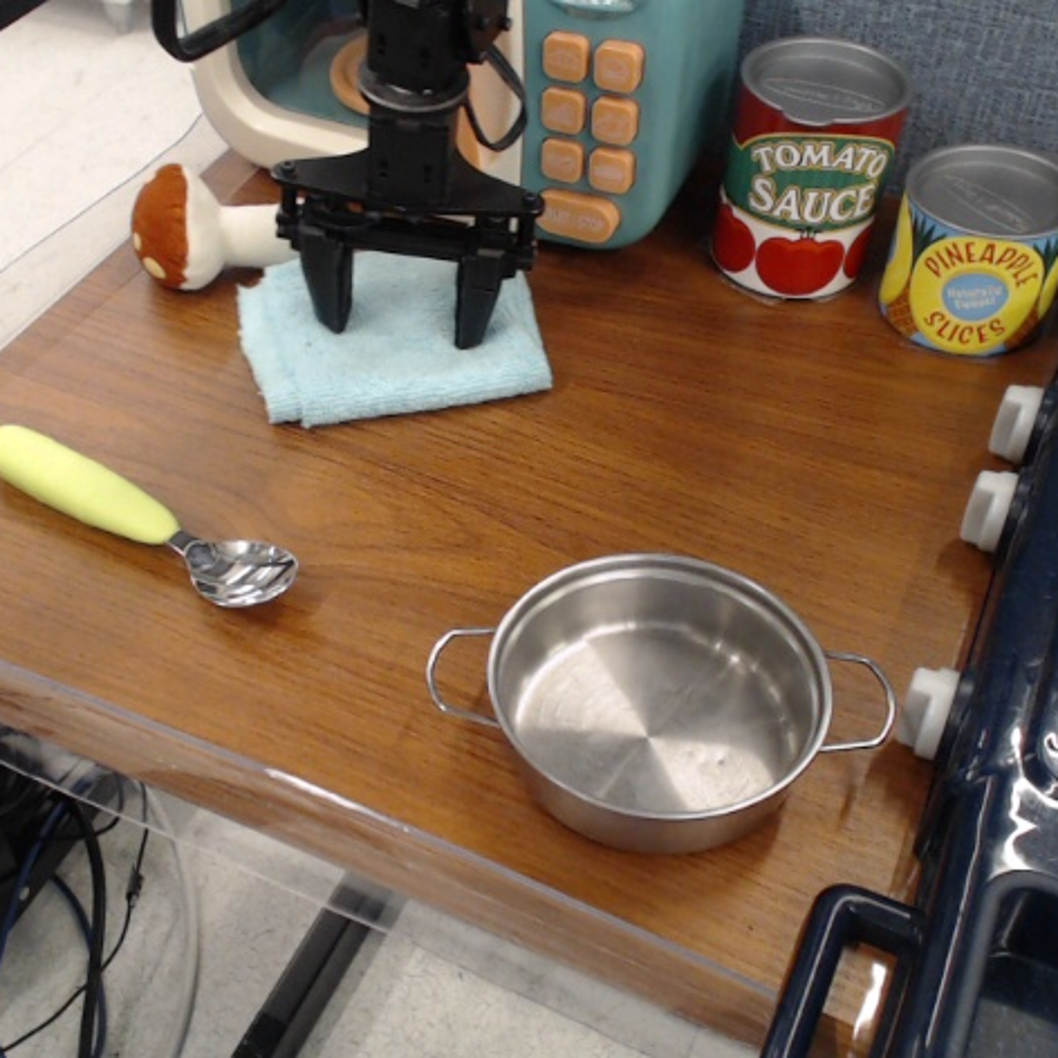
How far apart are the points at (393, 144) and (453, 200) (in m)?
0.033
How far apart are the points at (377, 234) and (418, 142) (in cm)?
4.9
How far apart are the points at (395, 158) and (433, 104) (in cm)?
3.1
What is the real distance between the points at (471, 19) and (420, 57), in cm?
2.3
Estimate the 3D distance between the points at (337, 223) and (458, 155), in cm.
5.5
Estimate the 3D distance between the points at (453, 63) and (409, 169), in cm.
4.2
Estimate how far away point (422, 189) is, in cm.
50.7
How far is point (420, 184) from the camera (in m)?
0.506
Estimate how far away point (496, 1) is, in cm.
47.5
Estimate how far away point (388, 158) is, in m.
0.499
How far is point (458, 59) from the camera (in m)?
0.477
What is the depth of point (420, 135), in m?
0.491
